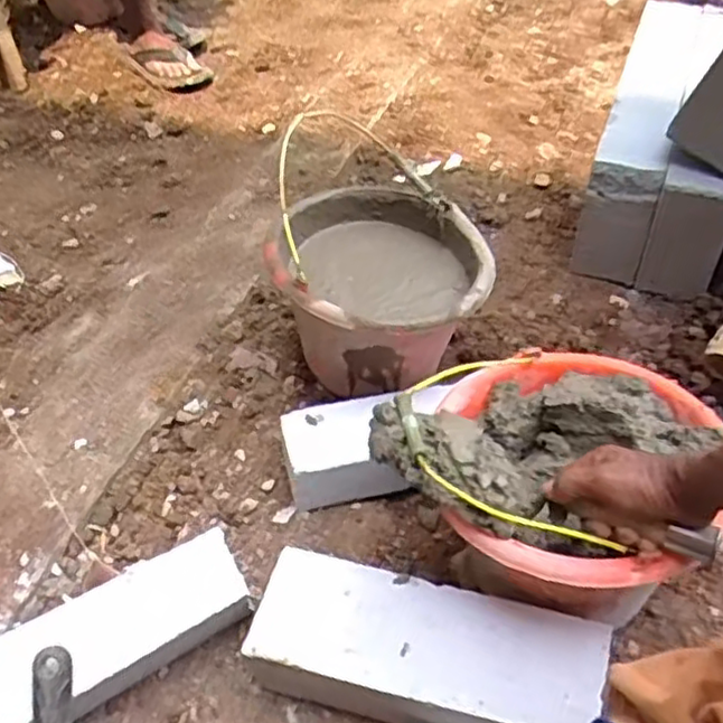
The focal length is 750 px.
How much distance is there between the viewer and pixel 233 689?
2.570 feet

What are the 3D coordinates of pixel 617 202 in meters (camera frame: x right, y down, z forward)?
(0.380, -0.237, 1.117)

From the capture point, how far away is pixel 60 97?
179.1cm

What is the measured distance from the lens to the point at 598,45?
6.523 ft

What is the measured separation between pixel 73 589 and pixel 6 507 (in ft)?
0.452

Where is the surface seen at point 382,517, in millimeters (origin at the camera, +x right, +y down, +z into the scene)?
(26, 192, 936)

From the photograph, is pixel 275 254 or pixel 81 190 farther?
pixel 81 190

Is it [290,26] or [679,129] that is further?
[290,26]

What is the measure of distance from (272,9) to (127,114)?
2.570 feet

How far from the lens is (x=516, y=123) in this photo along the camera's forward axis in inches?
65.47

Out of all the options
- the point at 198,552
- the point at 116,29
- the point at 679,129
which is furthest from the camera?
the point at 116,29

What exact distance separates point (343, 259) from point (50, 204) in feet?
2.316

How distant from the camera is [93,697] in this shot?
2.303ft

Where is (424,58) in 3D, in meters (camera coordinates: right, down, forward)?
(0.165, -0.791, 1.955)

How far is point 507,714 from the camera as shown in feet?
2.165

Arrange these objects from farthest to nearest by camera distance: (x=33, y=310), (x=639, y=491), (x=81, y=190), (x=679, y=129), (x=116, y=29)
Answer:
(x=116, y=29), (x=81, y=190), (x=33, y=310), (x=679, y=129), (x=639, y=491)

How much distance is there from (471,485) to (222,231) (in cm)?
82.2

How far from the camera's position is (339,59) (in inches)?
74.28

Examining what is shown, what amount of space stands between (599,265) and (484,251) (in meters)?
0.312

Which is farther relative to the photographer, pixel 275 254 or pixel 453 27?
pixel 453 27

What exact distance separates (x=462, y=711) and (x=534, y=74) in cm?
161.7

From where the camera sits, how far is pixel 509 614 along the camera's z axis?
723mm

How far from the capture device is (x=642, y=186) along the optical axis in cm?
108.9
